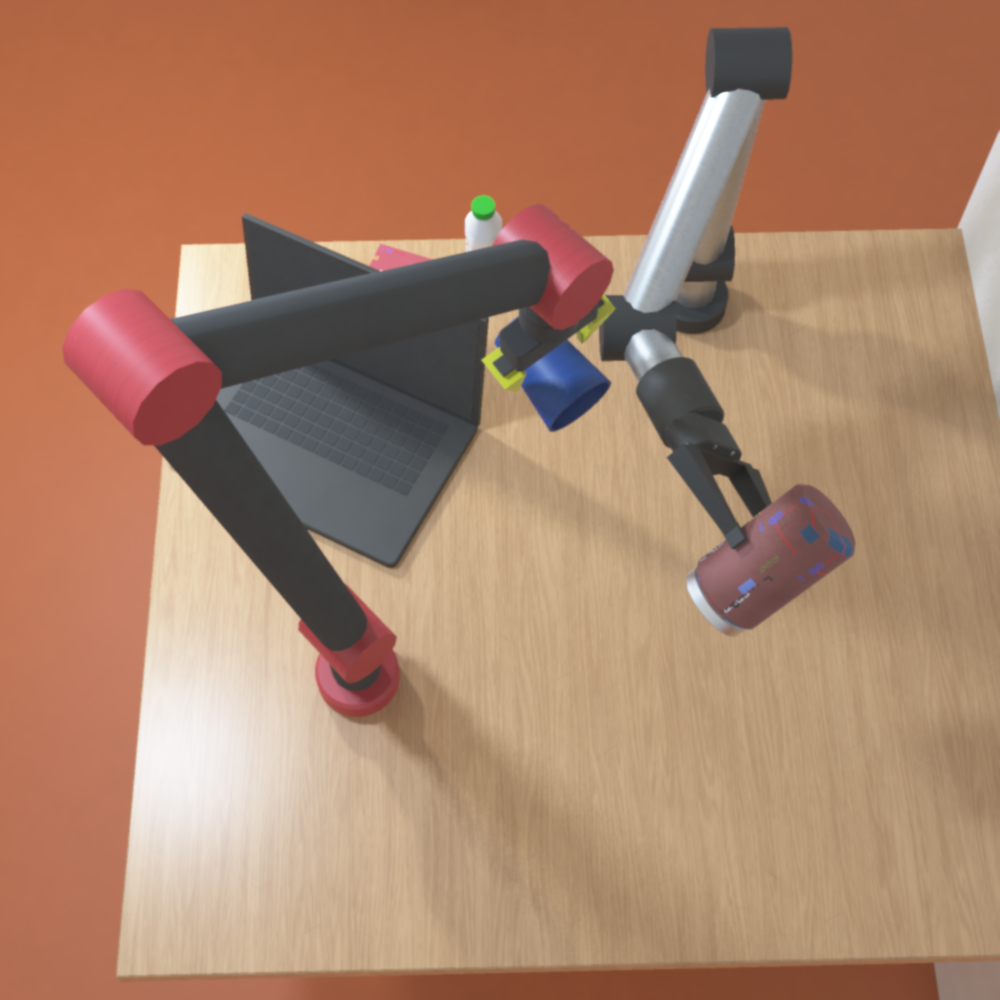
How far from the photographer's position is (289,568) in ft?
4.417

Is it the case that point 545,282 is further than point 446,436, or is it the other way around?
point 446,436

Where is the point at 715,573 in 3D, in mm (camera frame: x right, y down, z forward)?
(207, 71, 1449)

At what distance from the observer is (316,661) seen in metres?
1.737

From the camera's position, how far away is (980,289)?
1.976 metres

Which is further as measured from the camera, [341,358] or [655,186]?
[655,186]

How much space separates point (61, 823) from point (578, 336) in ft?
4.331

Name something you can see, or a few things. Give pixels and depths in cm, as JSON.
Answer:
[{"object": "laptop", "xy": [357, 412], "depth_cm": 190.9}]

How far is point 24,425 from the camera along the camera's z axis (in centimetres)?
268.4

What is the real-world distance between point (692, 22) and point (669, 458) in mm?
1907

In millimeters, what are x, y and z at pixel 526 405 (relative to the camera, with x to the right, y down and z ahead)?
(34, -121, 1926)

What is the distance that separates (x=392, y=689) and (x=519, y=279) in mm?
656

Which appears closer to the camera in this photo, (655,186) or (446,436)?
(446,436)

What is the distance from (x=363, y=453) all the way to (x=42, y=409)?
41.24 inches

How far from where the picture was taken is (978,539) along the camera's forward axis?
1.837 m

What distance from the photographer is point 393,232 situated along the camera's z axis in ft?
9.421

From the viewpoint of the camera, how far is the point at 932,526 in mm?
1845

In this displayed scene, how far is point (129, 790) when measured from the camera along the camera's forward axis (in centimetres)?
238.2
